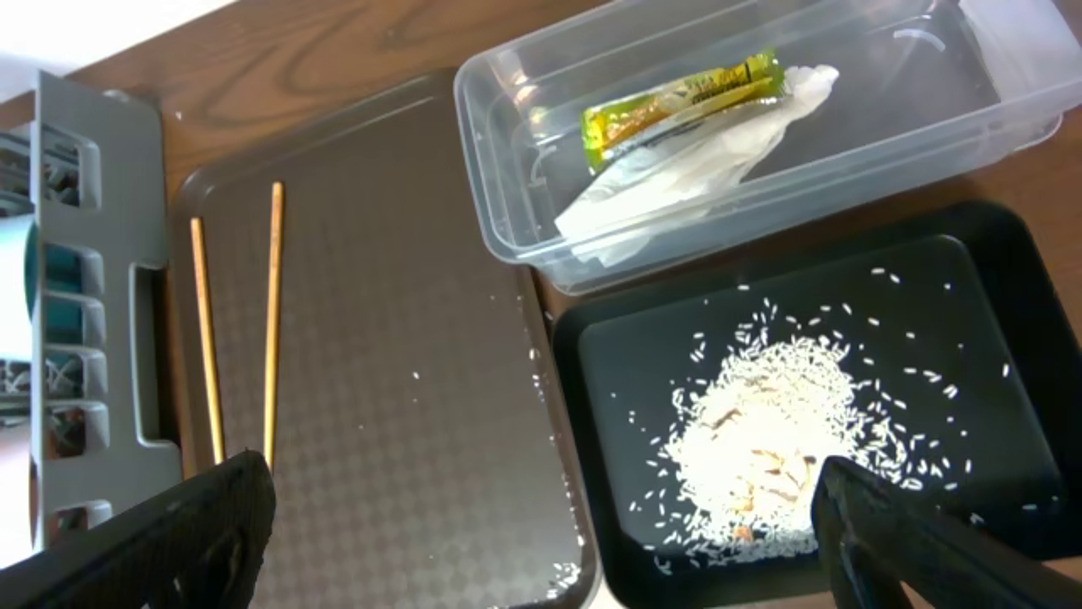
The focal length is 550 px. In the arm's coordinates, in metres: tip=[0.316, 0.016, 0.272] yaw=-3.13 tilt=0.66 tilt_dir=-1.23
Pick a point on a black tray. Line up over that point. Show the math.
Black tray: at (998, 288)
Spot straight below the gripper: (643, 433)
Gap right in the image ≈ 0.210 m
Gap up in the image ≈ 0.086 m
Image right, in the arm's axes = (cos(yaw), sin(yaw)) = (cos(-3.13), sin(-3.13)) = (-1.000, -0.012)
Image up, in the arm's axes = (-sin(yaw), cos(yaw)) = (0.012, -1.000)
Move = gap right × image right + gap up × image up = 0.210 × (-1.000, -0.012) + 0.086 × (0.012, -1.000) = (-0.209, -0.089) m
Goal = tip + move = (0.316, 0.016) + (-0.209, -0.089) = (0.107, -0.073) m
Length of the move = √((-0.209)² + (-0.089)²) = 0.227 m
Lined up before the move (within 0.02 m)? 0.227 ≥ 0.02, so no
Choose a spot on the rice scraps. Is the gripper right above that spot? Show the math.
Rice scraps: at (761, 425)
Spot straight below the gripper: (643, 433)
Gap right in the image ≈ 0.073 m
Gap up in the image ≈ 0.005 m
Image right, in the arm's axes = (cos(yaw), sin(yaw)) = (cos(-3.13), sin(-3.13)) = (-1.000, -0.012)
Image up, in the arm's axes = (-sin(yaw), cos(yaw)) = (0.012, -1.000)
Move = gap right × image right + gap up × image up = 0.073 × (-1.000, -0.012) + 0.005 × (0.012, -1.000) = (-0.073, -0.006) m
Goal = tip + move = (0.316, 0.016) + (-0.073, -0.006) = (0.243, 0.010) m
Length of the move = √((-0.073)² + (-0.006)²) = 0.073 m
Lined up (within 0.02 m)? 0.073 ≥ 0.02, so no
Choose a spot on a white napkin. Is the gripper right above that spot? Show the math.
White napkin: at (694, 161)
Spot straight below the gripper: (643, 433)
Gap right in the image ≈ 0.040 m
Gap up in the image ≈ 0.172 m
Image right, in the arm's axes = (cos(yaw), sin(yaw)) = (cos(-3.13), sin(-3.13)) = (-1.000, -0.012)
Image up, in the arm's axes = (-sin(yaw), cos(yaw)) = (0.012, -1.000)
Move = gap right × image right + gap up × image up = 0.040 × (-1.000, -0.012) + 0.172 × (0.012, -1.000) = (-0.038, -0.172) m
Goal = tip + move = (0.316, 0.016) + (-0.038, -0.172) = (0.278, -0.156) m
Length of the move = √((-0.038)² + (-0.172)²) = 0.176 m
Lined up (within 0.02 m)? 0.176 ≥ 0.02, so no
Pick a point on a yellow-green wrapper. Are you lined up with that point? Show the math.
Yellow-green wrapper: at (677, 105)
Spot straight below the gripper: (643, 433)
Gap right in the image ≈ 0.031 m
Gap up in the image ≈ 0.213 m
Image right, in the arm's axes = (cos(yaw), sin(yaw)) = (cos(-3.13), sin(-3.13)) = (-1.000, -0.012)
Image up, in the arm's axes = (-sin(yaw), cos(yaw)) = (0.012, -1.000)
Move = gap right × image right + gap up × image up = 0.031 × (-1.000, -0.012) + 0.213 × (0.012, -1.000) = (-0.028, -0.213) m
Goal = tip + move = (0.316, 0.016) + (-0.028, -0.213) = (0.288, -0.197) m
Length of the move = √((-0.028)² + (-0.213)²) = 0.215 m
Lined up (within 0.02 m)? 0.215 ≥ 0.02, so no
